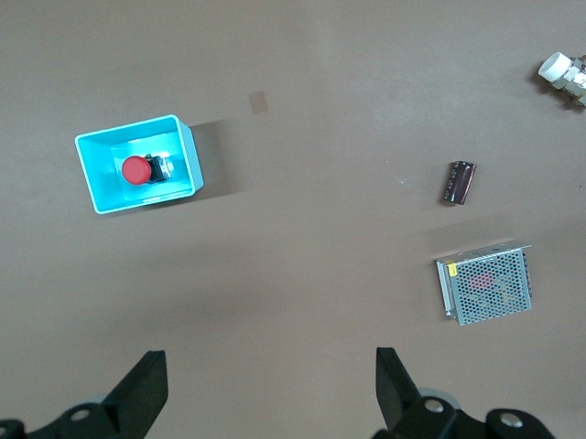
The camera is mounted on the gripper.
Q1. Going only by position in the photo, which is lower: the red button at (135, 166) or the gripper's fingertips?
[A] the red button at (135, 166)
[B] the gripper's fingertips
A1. B

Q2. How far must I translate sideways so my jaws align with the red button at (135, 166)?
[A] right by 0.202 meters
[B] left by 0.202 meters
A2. B

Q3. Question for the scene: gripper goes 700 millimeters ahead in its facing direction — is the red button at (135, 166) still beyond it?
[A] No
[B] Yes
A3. A

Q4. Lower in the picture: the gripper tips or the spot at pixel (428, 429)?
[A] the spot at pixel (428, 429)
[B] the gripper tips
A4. A

